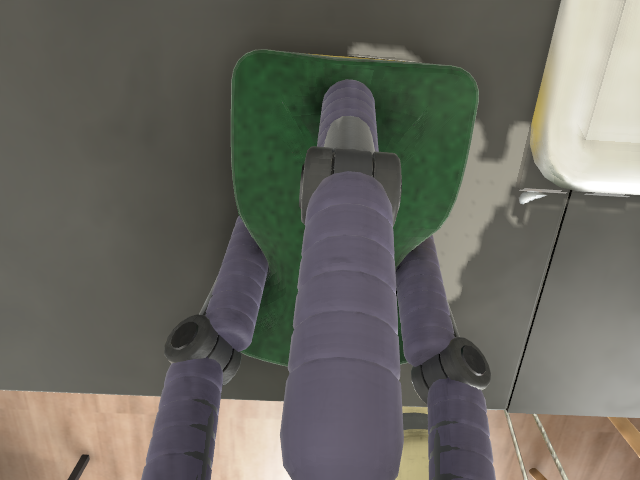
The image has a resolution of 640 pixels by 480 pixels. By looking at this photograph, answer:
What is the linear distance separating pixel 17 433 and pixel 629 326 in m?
1.65

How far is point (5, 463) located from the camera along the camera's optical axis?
54.09 inches

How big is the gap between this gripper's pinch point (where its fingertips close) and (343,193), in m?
0.07

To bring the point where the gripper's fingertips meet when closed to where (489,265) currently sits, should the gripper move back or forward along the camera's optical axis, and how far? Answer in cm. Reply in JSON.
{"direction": "forward", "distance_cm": 3.3}

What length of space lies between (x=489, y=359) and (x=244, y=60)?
147 mm

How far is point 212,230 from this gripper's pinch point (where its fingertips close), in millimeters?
51

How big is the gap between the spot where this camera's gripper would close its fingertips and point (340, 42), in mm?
53

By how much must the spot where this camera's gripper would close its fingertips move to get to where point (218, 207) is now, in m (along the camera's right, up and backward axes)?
(-0.041, 0.004, -0.023)

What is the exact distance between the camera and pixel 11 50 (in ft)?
0.44

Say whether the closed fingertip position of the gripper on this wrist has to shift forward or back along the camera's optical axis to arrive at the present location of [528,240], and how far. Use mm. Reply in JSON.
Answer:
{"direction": "forward", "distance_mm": 30}

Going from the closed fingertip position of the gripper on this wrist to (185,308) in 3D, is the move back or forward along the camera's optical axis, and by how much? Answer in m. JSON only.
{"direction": "forward", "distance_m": 0.039}

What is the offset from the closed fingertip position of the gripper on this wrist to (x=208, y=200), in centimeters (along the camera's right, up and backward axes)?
(-4.4, 0.7, -2.2)

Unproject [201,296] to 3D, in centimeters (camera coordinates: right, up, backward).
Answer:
(-4.5, -2.2, -16.7)

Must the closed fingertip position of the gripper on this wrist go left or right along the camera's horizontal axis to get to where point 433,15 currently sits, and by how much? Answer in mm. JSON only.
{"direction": "right", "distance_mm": 29}

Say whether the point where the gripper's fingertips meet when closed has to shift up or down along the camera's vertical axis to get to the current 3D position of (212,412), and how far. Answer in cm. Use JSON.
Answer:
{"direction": "down", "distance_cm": 4.6}

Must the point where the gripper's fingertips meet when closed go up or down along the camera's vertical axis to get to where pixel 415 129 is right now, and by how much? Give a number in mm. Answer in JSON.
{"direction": "up", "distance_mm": 22}

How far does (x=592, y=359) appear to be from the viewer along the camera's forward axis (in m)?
0.18

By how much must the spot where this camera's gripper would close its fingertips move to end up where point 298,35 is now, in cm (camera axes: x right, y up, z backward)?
(-1.2, 5.5, -0.3)

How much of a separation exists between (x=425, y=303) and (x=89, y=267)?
0.399 ft

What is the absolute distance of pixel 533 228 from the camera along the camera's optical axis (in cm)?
15.9
